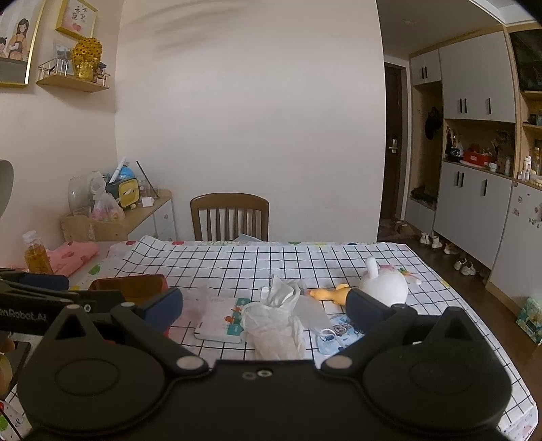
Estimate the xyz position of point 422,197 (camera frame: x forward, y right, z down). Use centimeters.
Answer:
(263.7, 189.1, -41.8)

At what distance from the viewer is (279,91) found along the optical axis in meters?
1.235

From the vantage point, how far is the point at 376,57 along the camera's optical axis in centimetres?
115.3

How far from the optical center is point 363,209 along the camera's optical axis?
58.83 inches

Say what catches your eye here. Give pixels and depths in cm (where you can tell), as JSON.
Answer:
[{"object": "yellow rubber duck", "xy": [330, 293], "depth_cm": 51.1}, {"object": "tissue pack", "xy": [222, 319], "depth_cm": 44.1}, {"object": "blue printed packet", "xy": [339, 334], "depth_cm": 41.3}, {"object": "white plush toy", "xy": [383, 285], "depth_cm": 44.8}, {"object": "bottle", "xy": [36, 254]}]

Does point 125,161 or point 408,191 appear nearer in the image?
point 125,161

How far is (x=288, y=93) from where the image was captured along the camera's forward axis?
1.240 meters

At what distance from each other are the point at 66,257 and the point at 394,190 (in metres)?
3.400

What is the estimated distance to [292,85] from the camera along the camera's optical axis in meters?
1.225

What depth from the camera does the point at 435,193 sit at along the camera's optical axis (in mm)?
2508

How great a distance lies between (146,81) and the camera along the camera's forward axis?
3.803 feet

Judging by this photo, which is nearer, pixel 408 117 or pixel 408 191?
pixel 408 117

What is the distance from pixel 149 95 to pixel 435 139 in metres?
3.019

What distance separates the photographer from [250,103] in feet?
4.112

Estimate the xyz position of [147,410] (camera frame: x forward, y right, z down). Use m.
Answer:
(0.037, -0.024, 0.036)

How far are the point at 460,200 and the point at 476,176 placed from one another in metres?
0.317

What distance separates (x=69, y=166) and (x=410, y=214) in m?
3.392

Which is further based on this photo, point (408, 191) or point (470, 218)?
point (408, 191)
